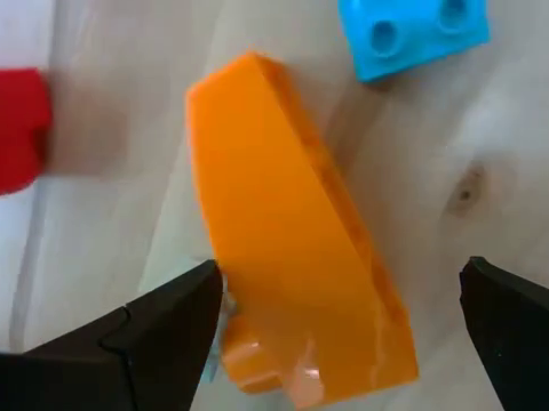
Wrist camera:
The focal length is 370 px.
Measure the blue block near (415, 33) to the spot at (518, 51), straight line. Use millimetres. No need to be exact. 36 millimeters.
Estimate the camera's range to the orange block near (295, 284). Use millimetres. No need to be exact. 95 millimeters.
Can you tell how far the blue block near (415, 33) is from the camera? Use millimetres. No need to be exact. 84 millimeters.
Please tell me whether the spot at (161, 136) or the spot at (518, 51) is farther from the camera. The spot at (161, 136).
When you look at this picture and think about how far things are from the camera, which would you say is nearer, the spot at (488, 226) or the spot at (121, 224)? The spot at (488, 226).
the depth at the spot at (363, 129)? Use millimetres. No need to be exact. 112 millimeters.
